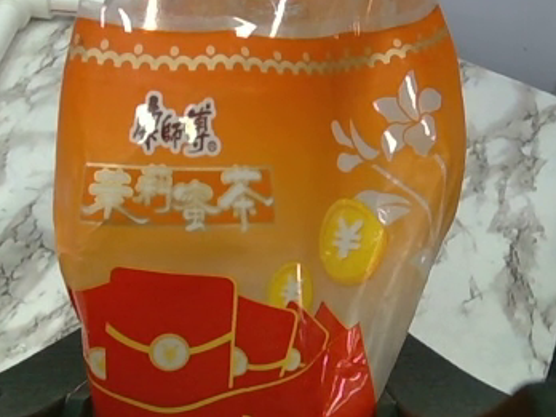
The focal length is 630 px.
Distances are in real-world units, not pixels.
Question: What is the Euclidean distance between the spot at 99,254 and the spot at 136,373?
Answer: 15 mm.

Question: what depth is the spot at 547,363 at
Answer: 399 mm.

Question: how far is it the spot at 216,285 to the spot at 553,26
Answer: 663 mm.

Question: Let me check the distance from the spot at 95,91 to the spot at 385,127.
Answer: 35 mm.

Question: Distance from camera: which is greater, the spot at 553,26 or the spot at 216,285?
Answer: The spot at 553,26.

